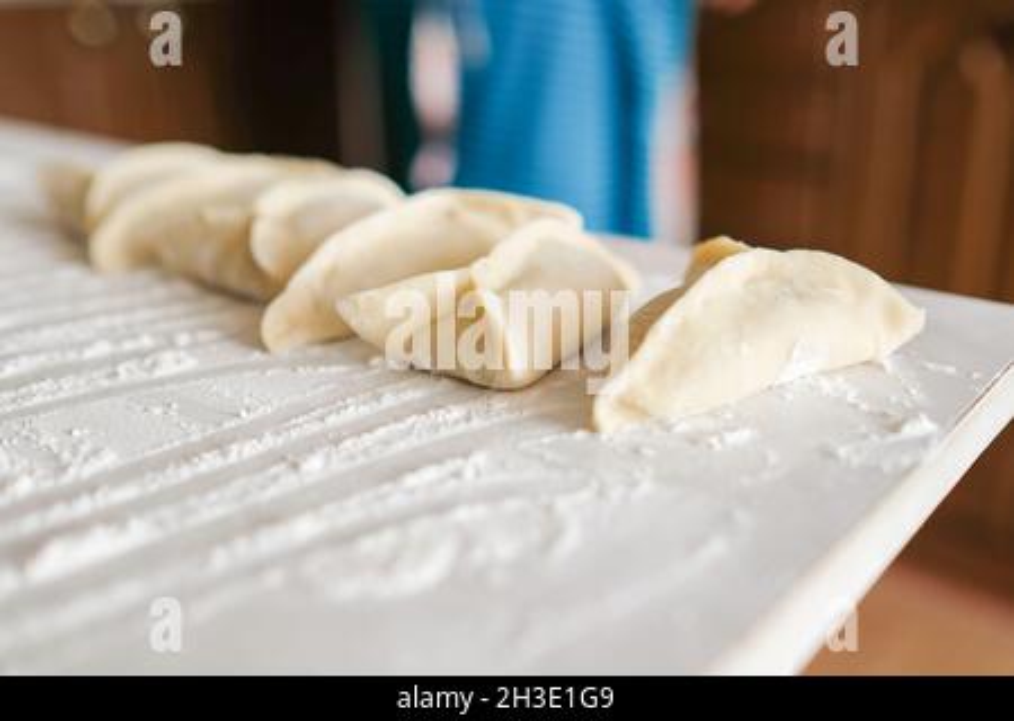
Euclidean the point at x=537, y=478–the raw dumpling at x=751, y=330	2.9 in
sensor-to-raw dumpling at x=751, y=330 distance	15.7 in
camera proximity the point at x=690, y=361 vs the point at x=526, y=609	the point at x=526, y=609
Euclidean the point at x=915, y=350–the point at x=526, y=609	6.1 in
